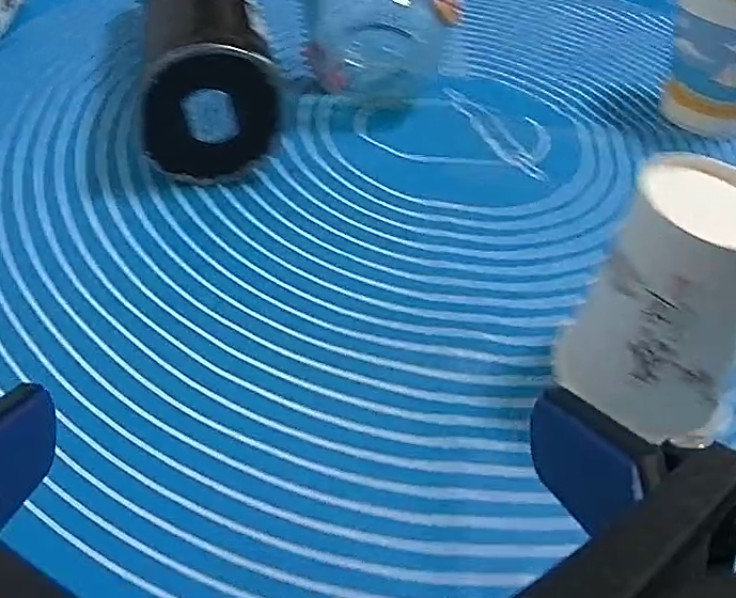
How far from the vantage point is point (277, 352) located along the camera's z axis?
27.6 centimetres

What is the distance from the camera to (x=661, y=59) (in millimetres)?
498

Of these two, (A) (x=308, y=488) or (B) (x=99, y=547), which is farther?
(A) (x=308, y=488)

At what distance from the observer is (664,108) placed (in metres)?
0.429

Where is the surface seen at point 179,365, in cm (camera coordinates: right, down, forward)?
(-6.3, 2.3, 26.5)

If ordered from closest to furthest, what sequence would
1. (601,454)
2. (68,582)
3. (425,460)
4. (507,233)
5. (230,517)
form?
(601,454), (68,582), (230,517), (425,460), (507,233)

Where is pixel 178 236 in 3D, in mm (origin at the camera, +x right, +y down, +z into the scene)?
(-76, -25, 315)

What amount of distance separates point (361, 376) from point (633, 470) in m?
0.170

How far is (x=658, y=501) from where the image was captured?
0.281ft

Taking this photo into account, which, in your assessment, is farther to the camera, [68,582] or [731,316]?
[731,316]

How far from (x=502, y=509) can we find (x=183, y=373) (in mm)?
114

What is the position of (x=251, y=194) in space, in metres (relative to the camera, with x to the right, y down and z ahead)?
(-0.050, -0.045, 0.340)

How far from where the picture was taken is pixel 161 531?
0.219 meters

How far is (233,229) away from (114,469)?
0.407 ft

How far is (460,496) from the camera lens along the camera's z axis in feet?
0.789

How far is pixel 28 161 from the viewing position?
0.340m

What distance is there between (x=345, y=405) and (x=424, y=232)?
0.331 ft

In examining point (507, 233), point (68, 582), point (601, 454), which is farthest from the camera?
point (507, 233)

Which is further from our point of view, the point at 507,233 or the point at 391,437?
the point at 507,233

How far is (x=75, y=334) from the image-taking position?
26.9 centimetres

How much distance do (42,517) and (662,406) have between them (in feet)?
0.649

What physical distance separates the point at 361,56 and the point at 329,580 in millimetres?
252

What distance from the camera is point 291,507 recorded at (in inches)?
9.09
